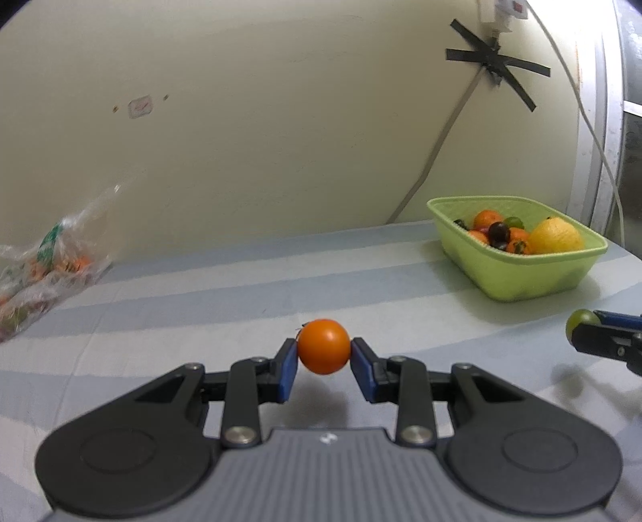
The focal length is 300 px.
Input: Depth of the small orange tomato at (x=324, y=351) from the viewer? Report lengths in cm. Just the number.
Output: 13.4
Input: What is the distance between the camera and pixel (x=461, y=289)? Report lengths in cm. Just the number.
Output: 26.6
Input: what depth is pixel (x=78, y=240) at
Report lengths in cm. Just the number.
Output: 33.1
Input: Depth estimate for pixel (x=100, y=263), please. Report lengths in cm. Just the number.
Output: 36.0
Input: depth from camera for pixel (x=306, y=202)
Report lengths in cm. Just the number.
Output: 41.0
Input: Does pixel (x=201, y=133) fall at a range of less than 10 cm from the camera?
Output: nope
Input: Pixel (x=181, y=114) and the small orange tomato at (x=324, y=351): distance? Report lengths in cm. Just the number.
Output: 35.9
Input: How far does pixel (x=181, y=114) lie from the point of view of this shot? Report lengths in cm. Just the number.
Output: 31.5
